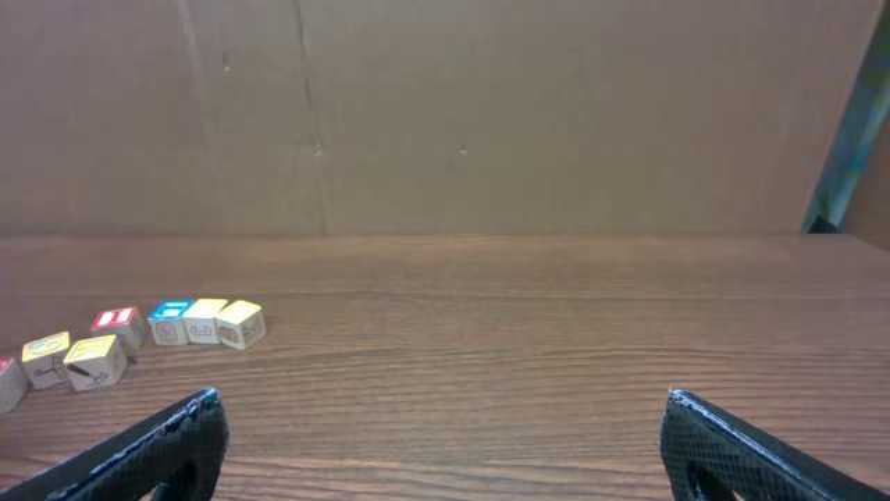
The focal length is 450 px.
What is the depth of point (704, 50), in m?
0.517
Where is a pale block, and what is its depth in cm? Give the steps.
Position in the image: (98, 356)
Edge pixels: (90, 338), (101, 385)
Size in pixels = sqrt((101 - 90)^2 + (385 - 338)^2) = 48 px
Actual size: about 4.0 cm
Distance = focal length * actual size / size in pixels = 450 * 4.0 / 48 = 37.5 cm
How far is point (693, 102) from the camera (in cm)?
54.3
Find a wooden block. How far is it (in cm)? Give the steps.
Position in the image: (45, 352)
Edge pixels: (42, 338), (57, 383)
Size in pixels = sqrt((57 - 42)^2 + (383 - 338)^2) = 47 px
Actual size: about 3.9 cm
Distance = focal length * actual size / size in pixels = 450 * 3.9 / 47 = 37.3 cm
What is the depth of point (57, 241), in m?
0.630
